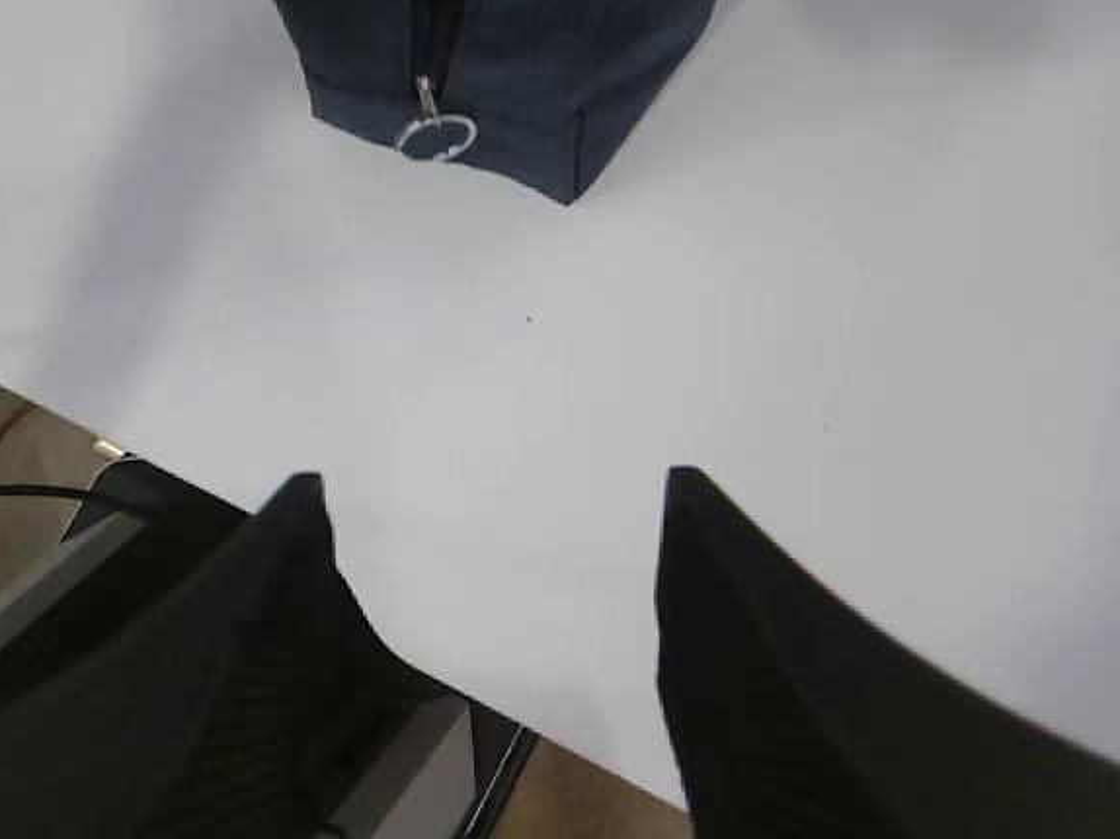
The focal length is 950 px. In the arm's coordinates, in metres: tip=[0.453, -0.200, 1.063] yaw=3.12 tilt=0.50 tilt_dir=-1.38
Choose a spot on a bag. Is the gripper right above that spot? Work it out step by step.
Bag: at (535, 0)
Going straight down, the gripper lands at: (553, 434)
Gap right in the picture ≈ 0.000 m
Gap up in the picture ≈ 0.121 m
Picture right, in the arm's axes = (cos(yaw), sin(yaw)) = (cos(3.12), sin(3.12)) = (-1.000, 0.022)
Picture up, in the arm's axes = (-sin(yaw), cos(yaw)) = (-0.022, -1.000)
Move = gap right × picture right + gap up × picture up = 0.000 × (-1.000, 0.022) + 0.121 × (-0.022, -1.000) = (-0.003, -0.121) m
Target = tip + move = (0.453, -0.200) + (-0.003, -0.121) = (0.450, -0.321) m
Length of the move = √((-0.003)² + (-0.121)²) = 0.121 m
Lined up (within 0.02 m)? 0.121 ≥ 0.02, so no
